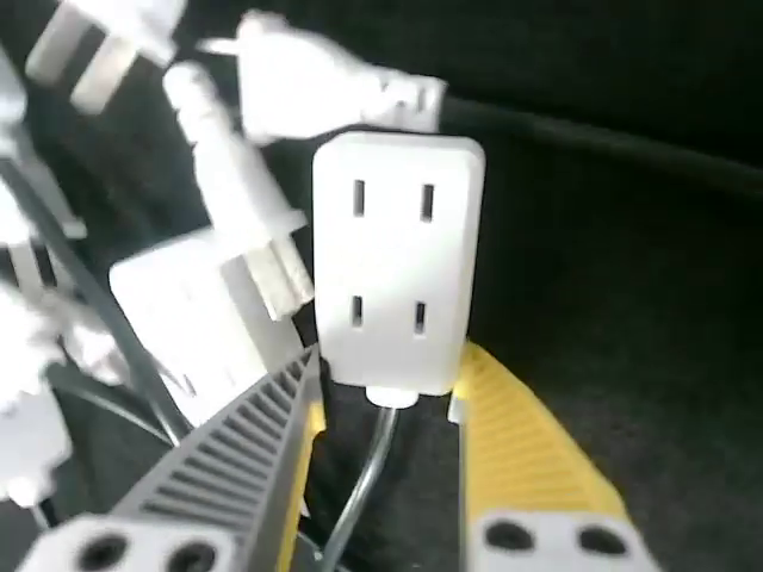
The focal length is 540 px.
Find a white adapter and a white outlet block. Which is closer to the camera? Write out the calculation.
White adapter: at (197, 316), depth ≈ 13.6 cm
White outlet block: at (396, 244), depth ≈ 10.5 cm
Comparison: 10.5 < 13.6
Closer to the camera: white outlet block
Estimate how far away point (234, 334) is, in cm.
13.6
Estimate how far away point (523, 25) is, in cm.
10.0
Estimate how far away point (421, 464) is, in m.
0.142
